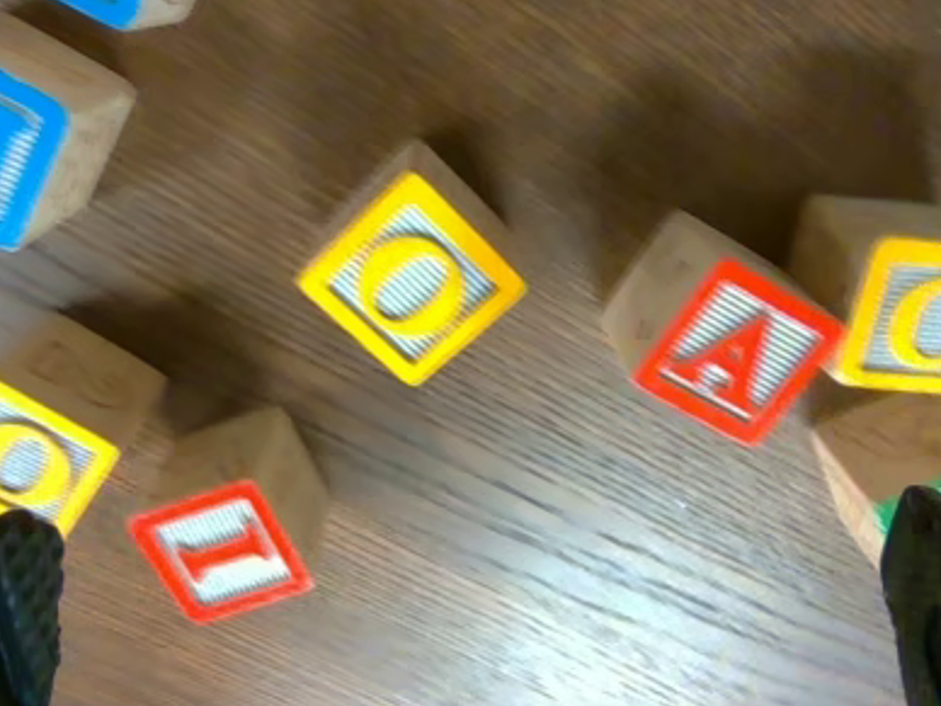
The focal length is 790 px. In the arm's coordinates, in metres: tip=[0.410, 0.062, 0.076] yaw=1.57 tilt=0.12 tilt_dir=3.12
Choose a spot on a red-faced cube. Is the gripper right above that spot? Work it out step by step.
Red-faced cube: at (723, 340)
Spot straight below the gripper: (442, 360)
Error right in the picture ≈ 0.052 m
Error up in the picture ≈ 0.005 m
Picture right, in the arm's axes = (cos(yaw), sin(yaw)) = (cos(1.57), sin(1.57)) = (0.001, 1.000)
Picture up, in the arm's axes = (-sin(yaw), cos(yaw)) = (-1.000, 0.001)
Move = error right × picture right + error up × picture up = 0.052 × (0.001, 1.000) + 0.005 × (-1.000, 0.001) = (-0.005, 0.052) m
Target = tip + move = (0.410, 0.062) + (-0.005, 0.052) = (0.405, 0.114) m
Distance to move = √((-0.005)² + 0.052²) = 0.052 m
Lined up (within 0.02 m)? 0.052 ≥ 0.02, so no
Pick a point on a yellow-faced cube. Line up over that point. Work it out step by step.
Yellow-faced cube: at (913, 272)
Spot straight below the gripper: (442, 360)
Error right in the picture ≈ 0.084 m
Error up in the picture ≈ 0.019 m
Picture right, in the arm's axes = (cos(yaw), sin(yaw)) = (cos(1.57), sin(1.57)) = (0.001, 1.000)
Picture up, in the arm's axes = (-sin(yaw), cos(yaw)) = (-1.000, 0.001)
Move = error right × picture right + error up × picture up = 0.084 × (0.001, 1.000) + 0.019 × (-1.000, 0.001) = (-0.019, 0.084) m
Target = tip + move = (0.410, 0.062) + (-0.019, 0.084) = (0.391, 0.146) m
Distance to move = √((-0.019)² + 0.084²) = 0.086 m
Lined up before the move (within 0.02 m)? 0.086 ≥ 0.02, so no
